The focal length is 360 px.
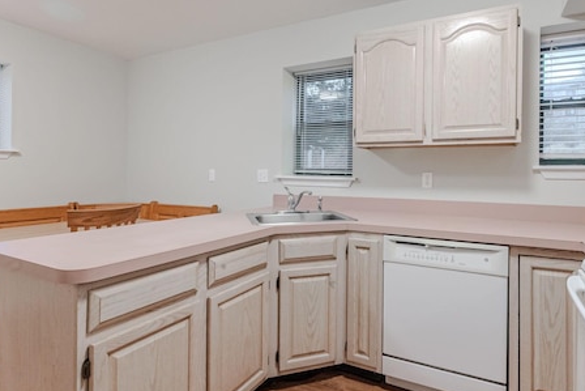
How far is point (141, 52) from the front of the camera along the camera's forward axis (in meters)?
3.64

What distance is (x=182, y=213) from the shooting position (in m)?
3.49

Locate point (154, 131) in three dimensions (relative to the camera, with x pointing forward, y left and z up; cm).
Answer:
(371, 136, 65)

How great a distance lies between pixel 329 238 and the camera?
2.00m

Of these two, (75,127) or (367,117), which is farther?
(75,127)

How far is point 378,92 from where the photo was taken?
219 centimetres

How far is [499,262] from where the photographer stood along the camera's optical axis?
5.27ft

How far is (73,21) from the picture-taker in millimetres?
2934

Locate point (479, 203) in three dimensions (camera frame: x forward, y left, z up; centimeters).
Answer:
(218, -118, -5)

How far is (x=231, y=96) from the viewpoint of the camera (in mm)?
3174

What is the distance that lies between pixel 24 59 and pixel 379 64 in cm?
289

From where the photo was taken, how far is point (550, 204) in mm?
1989

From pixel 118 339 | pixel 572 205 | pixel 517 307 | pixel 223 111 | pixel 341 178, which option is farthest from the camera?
pixel 223 111

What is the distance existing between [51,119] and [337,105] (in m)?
2.50

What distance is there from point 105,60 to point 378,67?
285cm

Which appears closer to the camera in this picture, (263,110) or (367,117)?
(367,117)

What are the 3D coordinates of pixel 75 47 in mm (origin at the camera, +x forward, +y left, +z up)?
(3399, 1969, 1359)

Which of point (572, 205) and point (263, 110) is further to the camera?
point (263, 110)

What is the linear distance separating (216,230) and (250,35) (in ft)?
6.56

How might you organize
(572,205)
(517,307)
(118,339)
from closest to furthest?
(118,339)
(517,307)
(572,205)

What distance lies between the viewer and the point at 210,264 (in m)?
1.56

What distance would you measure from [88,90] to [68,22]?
0.71m

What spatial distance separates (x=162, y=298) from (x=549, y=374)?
1.65 metres
